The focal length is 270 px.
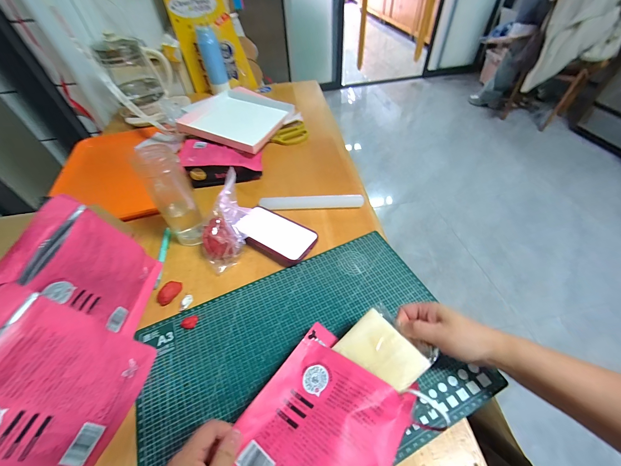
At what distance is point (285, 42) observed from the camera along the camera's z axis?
4.260 ft

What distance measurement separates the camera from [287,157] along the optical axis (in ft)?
2.269

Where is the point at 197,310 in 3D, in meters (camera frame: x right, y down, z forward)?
(-0.182, 0.125, 0.428)

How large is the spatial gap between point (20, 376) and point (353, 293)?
0.400 m

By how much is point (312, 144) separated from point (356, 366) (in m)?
0.583

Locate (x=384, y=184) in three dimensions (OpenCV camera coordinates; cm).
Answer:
(48.7, -32.2, 175.2)

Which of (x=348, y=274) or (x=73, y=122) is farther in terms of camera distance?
(x=73, y=122)

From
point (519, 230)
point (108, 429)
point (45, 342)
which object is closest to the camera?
point (45, 342)

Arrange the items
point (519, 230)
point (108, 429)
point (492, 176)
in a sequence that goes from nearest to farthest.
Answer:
1. point (108, 429)
2. point (519, 230)
3. point (492, 176)

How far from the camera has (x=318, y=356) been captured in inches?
13.38

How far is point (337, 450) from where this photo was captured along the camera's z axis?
25.9cm

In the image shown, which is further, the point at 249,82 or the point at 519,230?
the point at 519,230

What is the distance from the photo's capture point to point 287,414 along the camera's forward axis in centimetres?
29.9

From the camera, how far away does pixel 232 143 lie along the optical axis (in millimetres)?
670

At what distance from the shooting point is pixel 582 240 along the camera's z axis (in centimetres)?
136.4

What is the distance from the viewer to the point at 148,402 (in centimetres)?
34.8

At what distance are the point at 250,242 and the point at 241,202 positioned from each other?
0.474ft

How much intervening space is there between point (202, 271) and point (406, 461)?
0.402 m

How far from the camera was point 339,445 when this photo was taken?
261mm

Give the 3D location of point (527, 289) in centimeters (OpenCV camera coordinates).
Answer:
(98.4, 25.5, 120.2)

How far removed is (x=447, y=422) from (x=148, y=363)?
39.9cm

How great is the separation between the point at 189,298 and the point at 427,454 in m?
0.386

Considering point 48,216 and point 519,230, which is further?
point 519,230
